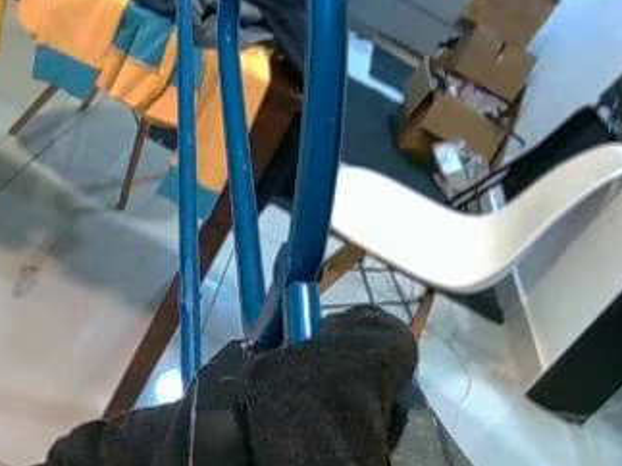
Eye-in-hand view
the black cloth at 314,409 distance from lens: 79mm
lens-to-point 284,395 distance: 81mm
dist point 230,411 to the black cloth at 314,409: 9mm
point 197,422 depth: 78mm
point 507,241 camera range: 1410mm
